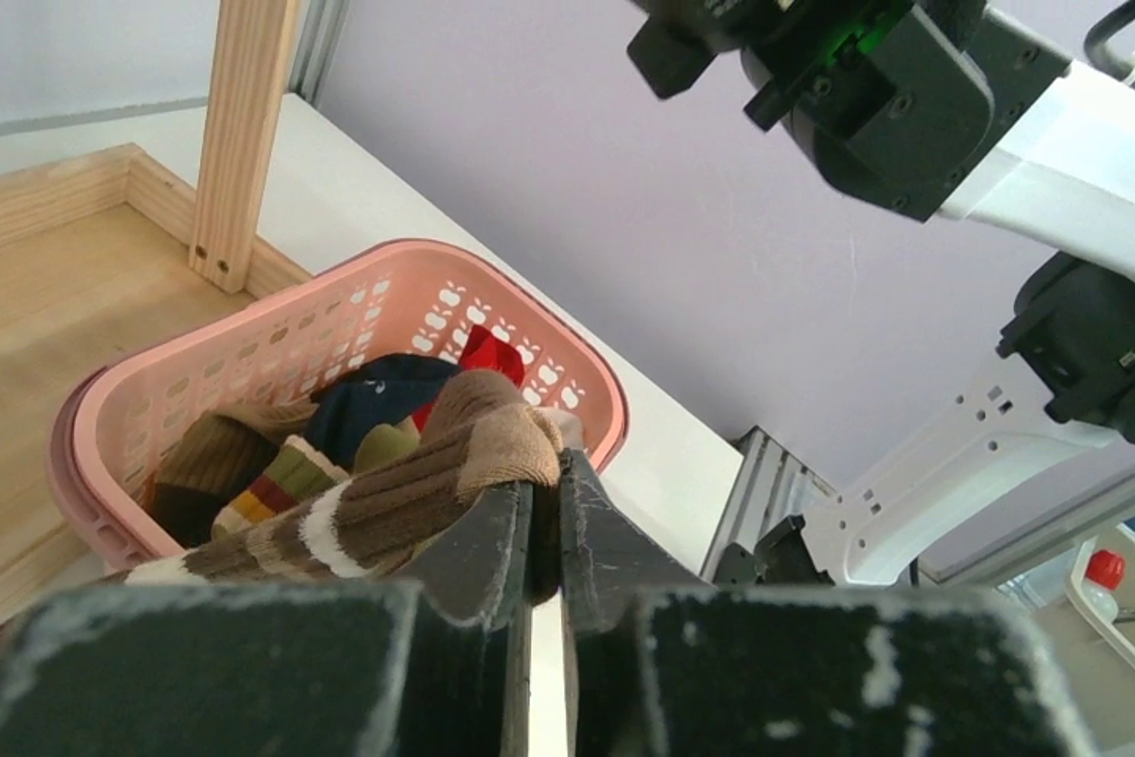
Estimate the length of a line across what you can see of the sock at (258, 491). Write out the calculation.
True size ≈ 5.3 cm
Edges: (217, 515), (322, 455)
Size in pixels = √((322 − 217)² + (515 − 455)²) = 121 px
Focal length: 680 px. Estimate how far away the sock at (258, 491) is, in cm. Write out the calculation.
Depth = focal length × true size ÷ size in pixels = 680 × 5.3 ÷ 121 = 29.8 cm
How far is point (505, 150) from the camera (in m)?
0.824
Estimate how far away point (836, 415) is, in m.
0.805
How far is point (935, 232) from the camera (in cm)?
67.9
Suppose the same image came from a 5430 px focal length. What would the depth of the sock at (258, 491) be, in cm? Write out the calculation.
Depth = focal length × true size ÷ size in pixels = 5430 × 5.3 ÷ 121 = 237.8 cm
